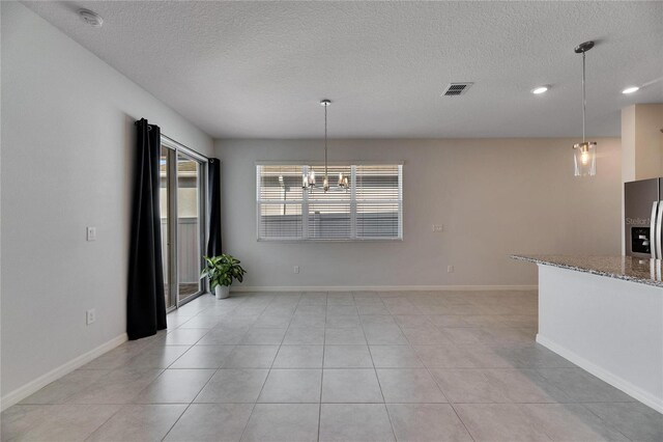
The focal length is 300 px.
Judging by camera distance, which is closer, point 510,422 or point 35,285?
point 510,422

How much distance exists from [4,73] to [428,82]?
141 inches

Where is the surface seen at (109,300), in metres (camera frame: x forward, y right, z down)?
(3.00, -2.24, 0.80)

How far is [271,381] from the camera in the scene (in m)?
2.40

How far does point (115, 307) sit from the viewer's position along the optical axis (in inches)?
122

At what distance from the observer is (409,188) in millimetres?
5523

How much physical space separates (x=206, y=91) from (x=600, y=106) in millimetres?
5079

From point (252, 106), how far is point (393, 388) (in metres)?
3.58

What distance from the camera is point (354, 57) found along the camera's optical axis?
9.10 feet

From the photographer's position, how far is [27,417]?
6.40 feet

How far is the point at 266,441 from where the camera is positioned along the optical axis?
174cm

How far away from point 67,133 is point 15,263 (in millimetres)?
1141

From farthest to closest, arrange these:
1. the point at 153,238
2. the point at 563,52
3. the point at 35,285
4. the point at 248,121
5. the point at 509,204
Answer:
the point at 509,204
the point at 248,121
the point at 153,238
the point at 563,52
the point at 35,285

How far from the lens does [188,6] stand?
2141mm

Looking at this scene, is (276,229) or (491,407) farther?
(276,229)

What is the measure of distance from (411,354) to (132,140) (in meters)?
3.77

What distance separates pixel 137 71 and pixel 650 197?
5920 mm

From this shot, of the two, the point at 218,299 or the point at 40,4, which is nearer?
the point at 40,4

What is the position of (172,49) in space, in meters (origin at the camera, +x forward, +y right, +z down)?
(2.66, -1.42, -1.53)

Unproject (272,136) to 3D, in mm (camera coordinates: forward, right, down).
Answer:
(5340, -1049, -1513)

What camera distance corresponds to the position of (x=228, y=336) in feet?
11.0

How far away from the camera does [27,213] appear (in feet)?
7.20

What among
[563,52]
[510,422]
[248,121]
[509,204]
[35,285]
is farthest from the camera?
[509,204]
